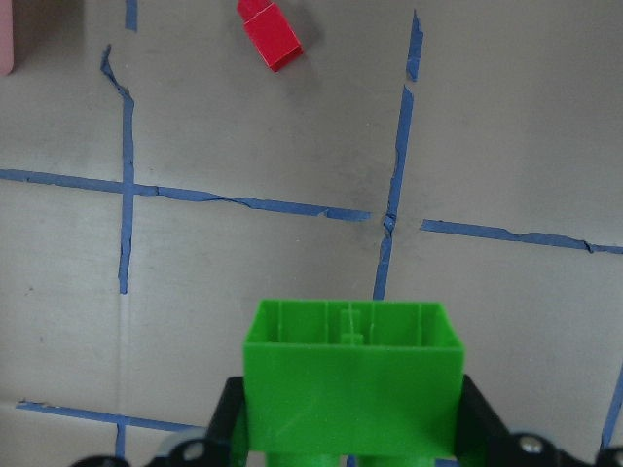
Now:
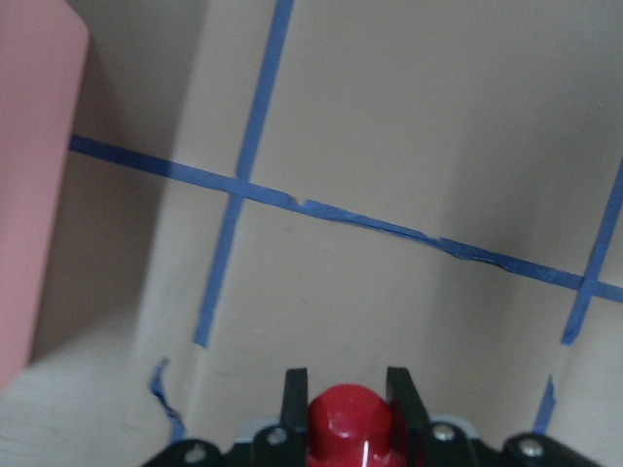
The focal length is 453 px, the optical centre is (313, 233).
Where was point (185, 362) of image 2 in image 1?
[126, 47]
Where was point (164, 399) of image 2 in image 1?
[117, 80]
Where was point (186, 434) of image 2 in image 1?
[139, 107]
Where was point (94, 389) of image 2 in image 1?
[68, 81]
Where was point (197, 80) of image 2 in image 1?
out of view
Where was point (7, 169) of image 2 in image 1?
out of view
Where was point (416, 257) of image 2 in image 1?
out of view
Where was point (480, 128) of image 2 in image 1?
out of view
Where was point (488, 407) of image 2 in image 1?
[368, 48]
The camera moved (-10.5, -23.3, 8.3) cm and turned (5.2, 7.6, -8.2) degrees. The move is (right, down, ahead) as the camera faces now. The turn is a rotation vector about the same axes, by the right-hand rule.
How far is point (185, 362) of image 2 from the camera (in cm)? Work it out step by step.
Match in image 1: (126, 47)
Lens distortion: small
Corrected for the turn = (126, 47) rotated by (-5.2, -7.6, 8.2) degrees = (87, 54)
Parallax in y = 54 − 362 = -308 px
Pixels from centre = 54 − 233 = -179 px
Depth = (focal length × move down − pixels from centre × move ahead) ÷ parallax = (453 × (-23.3) − (-179) × 8.3) ÷ (-308) = (-10554.9 − (-1485.7)) ÷ (-308) = -9069.2 ÷ (-308) = 29.4 cm
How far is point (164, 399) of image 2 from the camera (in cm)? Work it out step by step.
Match in image 1: (117, 80)
Lens distortion: small
Corrected for the turn = (117, 80) rotated by (-5.2, -7.6, 8.2) degrees = (71, 85)
Parallax in y = 85 − 399 = -314 px
Pixels from centre = 85 − 233 = -148 px
Depth = (focal length × move down − pixels from centre × move ahead) ÷ parallax = (453 × (-23.3) − (-148) × 8.3) ÷ (-314) = (-10554.9 − (-1228.4)) ÷ (-314) = -9326.5 ÷ (-314) = 29.7 cm
